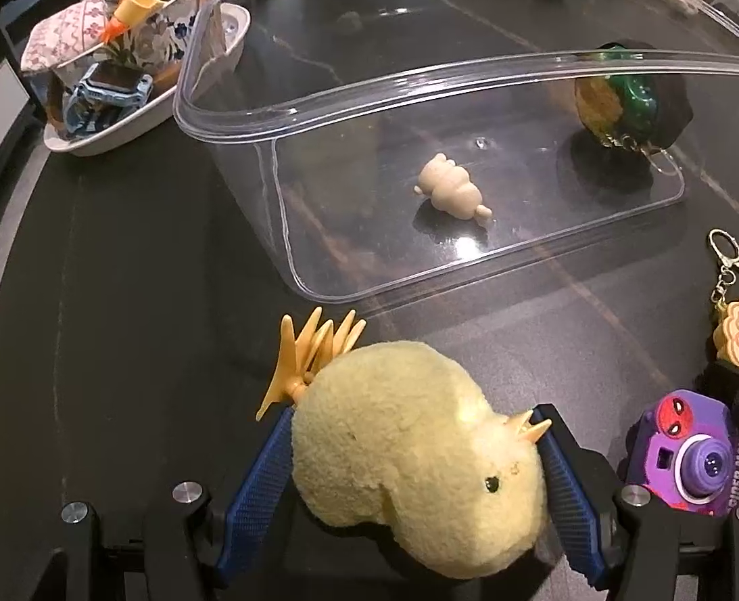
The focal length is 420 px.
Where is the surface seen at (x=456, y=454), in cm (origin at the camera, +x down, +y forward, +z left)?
(3.5, 9.0, -2.0)

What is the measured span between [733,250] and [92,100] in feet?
1.352

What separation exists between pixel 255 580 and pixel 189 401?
7.8 centimetres

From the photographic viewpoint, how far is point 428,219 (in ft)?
0.611

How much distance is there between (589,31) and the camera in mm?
269

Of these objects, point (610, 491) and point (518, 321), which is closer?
point (610, 491)

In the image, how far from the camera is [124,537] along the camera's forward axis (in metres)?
0.065

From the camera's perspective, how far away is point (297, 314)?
173 millimetres

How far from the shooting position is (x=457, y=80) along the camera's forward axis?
0.086 metres

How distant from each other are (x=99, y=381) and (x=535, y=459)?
0.192 meters

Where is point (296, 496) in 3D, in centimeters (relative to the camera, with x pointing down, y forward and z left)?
(7.1, 13.8, 2.8)

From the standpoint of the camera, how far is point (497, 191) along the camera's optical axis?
0.189 m

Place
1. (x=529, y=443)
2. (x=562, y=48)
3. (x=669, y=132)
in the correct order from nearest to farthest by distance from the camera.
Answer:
(x=529, y=443), (x=669, y=132), (x=562, y=48)

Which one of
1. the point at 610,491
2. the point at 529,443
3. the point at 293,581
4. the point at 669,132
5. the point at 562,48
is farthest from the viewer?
the point at 562,48

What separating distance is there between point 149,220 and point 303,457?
18.1 centimetres

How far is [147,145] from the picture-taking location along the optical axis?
257 millimetres

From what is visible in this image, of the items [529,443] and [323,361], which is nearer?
[529,443]

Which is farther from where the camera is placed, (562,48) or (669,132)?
(562,48)

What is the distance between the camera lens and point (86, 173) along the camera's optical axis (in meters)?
0.260

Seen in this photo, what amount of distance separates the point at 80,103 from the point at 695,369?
40.1 cm

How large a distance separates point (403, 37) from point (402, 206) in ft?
0.595

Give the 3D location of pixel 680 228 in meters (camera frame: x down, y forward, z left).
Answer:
(-0.037, 0.167, -0.157)

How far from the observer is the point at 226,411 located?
158 millimetres
